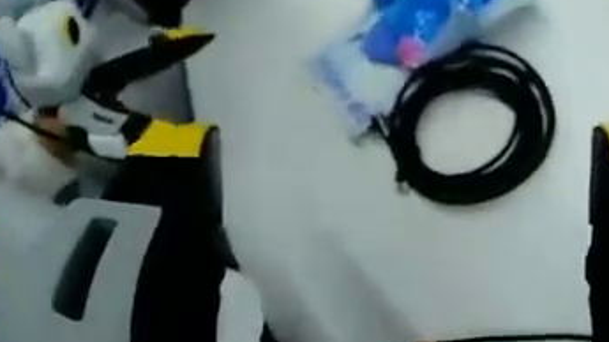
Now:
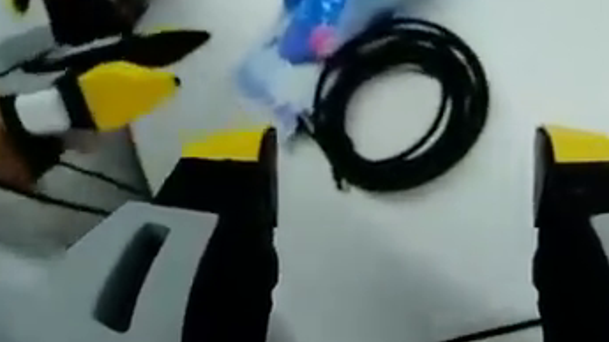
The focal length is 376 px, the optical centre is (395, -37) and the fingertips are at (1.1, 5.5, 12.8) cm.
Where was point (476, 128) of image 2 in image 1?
[540, 156]
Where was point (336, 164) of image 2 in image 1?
[401, 168]
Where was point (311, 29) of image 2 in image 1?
[401, 36]
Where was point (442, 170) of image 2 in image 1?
[503, 192]
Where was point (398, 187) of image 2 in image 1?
[461, 201]
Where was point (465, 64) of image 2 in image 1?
[538, 99]
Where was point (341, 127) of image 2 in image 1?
[411, 135]
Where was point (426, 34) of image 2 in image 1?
[510, 65]
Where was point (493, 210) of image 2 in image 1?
[551, 231]
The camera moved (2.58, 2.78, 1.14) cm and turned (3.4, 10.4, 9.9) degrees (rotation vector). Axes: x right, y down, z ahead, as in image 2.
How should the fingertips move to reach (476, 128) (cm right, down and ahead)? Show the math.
In image 1: (540, 156)
Lens distortion: too large to triangulate
Depth ≈ 17.9 cm
Right of the camera ≈ 4.2 cm
Down from the camera ≈ 8.6 cm
From the fingertips = (right, down, depth) - fingertips = (4.2, 8.6, 17.9) - (1.1, 5.5, 12.8) = (3.1, 3.1, 5.1) cm
Would the fingertips close on that exact spot? no
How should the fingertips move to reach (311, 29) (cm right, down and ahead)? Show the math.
In image 1: (401, 36)
Lens distortion: too large to triangulate
Depth ≈ 26.6 cm
Right of the camera ≈ -6.1 cm
Down from the camera ≈ 4.8 cm
From the fingertips = (right, down, depth) - fingertips = (-6.1, 4.8, 26.6) - (1.1, 5.5, 12.8) = (-7.2, -0.7, 13.8) cm
Would the fingertips close on that exact spot? no
